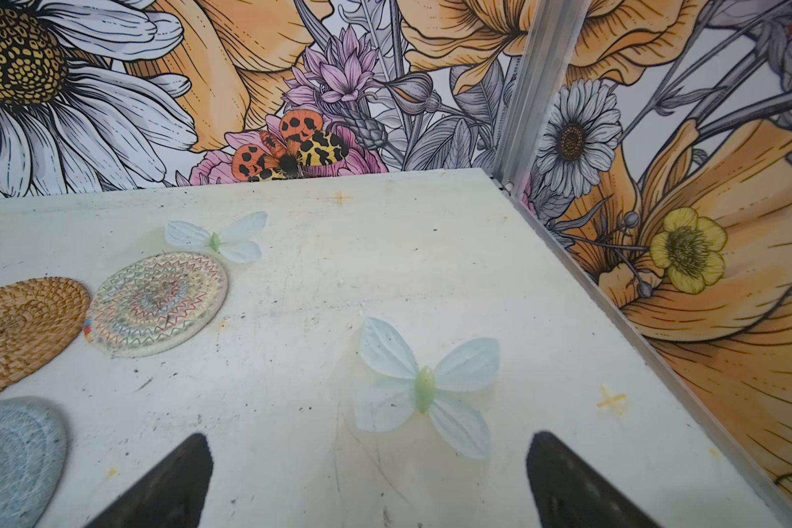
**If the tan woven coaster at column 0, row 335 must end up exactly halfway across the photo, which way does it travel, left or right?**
Right.

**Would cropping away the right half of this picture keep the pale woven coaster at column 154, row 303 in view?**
Yes.

